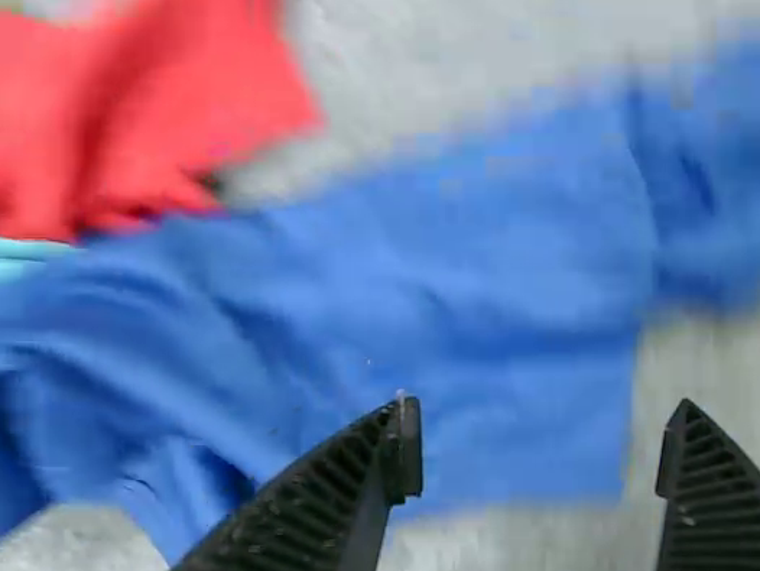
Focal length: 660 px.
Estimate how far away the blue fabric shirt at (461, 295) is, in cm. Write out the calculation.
Physical size ≈ 14.5 cm
Endpoints: (416, 155), (527, 502)
Size in the image = √((527 − 416)² + (502 − 155)²) = 364 px
Distance = focal length × physical size / size in the image = 660 × 14.5 / 364 = 26.3 cm
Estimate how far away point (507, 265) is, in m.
0.26
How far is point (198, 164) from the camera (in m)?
0.25
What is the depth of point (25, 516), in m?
0.22
